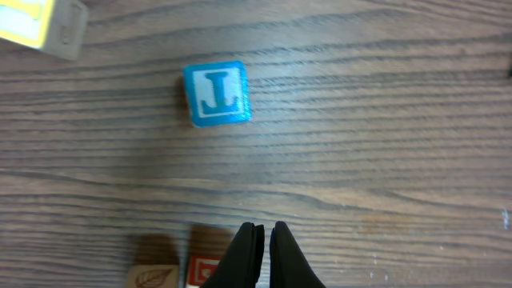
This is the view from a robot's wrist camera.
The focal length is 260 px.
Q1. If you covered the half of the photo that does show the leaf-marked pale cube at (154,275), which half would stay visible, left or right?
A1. right

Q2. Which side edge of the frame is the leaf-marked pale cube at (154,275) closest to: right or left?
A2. left

